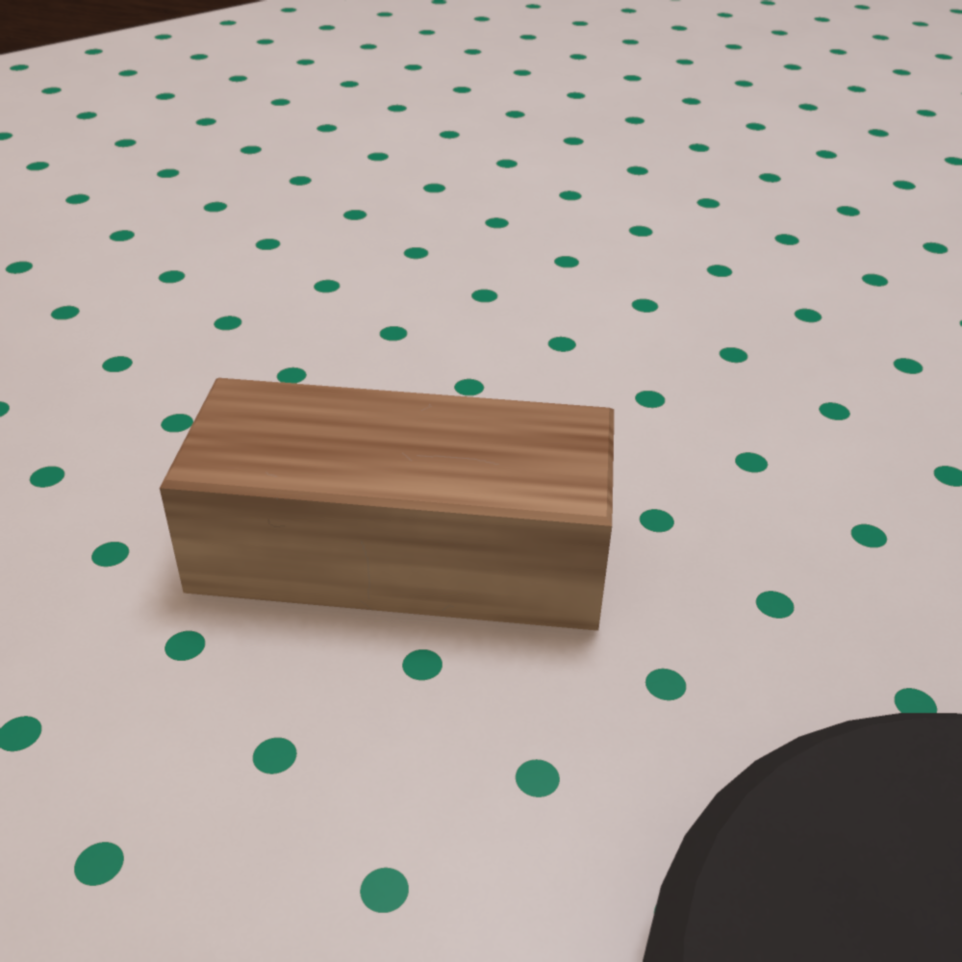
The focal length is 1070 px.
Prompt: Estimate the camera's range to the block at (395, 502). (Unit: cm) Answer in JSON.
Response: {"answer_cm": 20.9}

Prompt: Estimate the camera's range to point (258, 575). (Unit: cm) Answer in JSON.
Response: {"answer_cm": 22.6}

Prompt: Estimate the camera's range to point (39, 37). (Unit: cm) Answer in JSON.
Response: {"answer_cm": 304.5}

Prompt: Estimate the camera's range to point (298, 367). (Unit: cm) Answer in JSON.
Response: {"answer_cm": 30.1}

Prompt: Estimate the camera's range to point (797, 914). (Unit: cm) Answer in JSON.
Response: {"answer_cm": 16.1}

